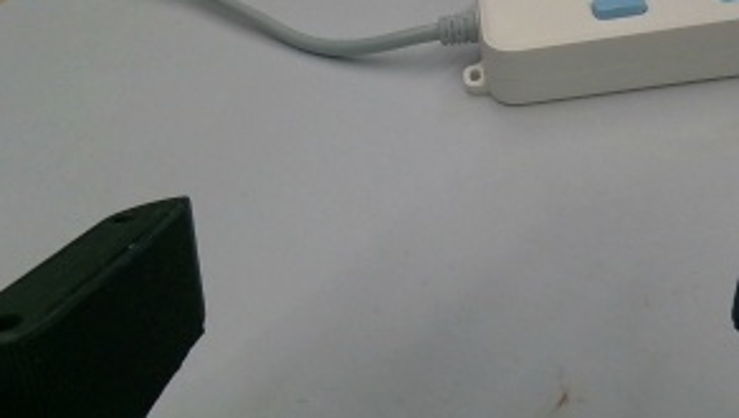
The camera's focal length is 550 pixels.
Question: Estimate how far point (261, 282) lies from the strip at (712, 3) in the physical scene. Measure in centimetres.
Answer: 18.7

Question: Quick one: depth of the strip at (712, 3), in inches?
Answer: 7.1

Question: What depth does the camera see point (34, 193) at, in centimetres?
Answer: 26.2

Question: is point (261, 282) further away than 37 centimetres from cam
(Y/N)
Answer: N

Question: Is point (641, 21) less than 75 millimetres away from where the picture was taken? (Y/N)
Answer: N

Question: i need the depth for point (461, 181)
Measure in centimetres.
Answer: 20.2

